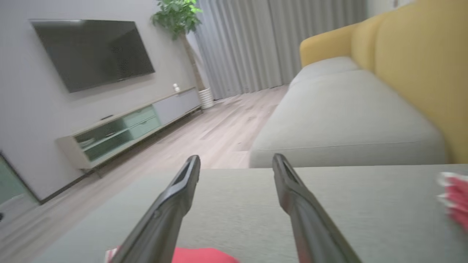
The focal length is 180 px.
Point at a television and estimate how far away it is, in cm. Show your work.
Position in the image: (95, 48)
Opposite edges: (85, 19), (101, 84)
Span in the image = sqrt((101 - 85)**2 + (84 - 19)**2) = 67 px
Physical span ~ 76.1 cm
Distance = focal length * physical span / span in the image = 180 * 76.1 / 67 = 204.4 cm
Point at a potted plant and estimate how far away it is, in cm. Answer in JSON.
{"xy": [176, 17], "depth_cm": 299.6}
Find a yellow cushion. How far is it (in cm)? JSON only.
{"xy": [421, 44], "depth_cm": 57.1}
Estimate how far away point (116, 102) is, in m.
2.332
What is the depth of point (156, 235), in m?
0.063
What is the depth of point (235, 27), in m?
3.500
